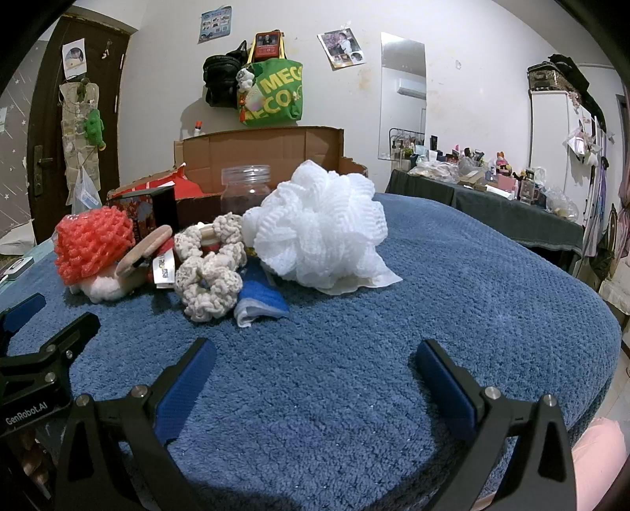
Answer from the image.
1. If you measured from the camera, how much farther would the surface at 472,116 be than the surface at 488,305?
95.0 centimeters
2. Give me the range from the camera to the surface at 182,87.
96.6 centimeters
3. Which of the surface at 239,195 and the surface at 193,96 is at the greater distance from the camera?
The surface at 193,96
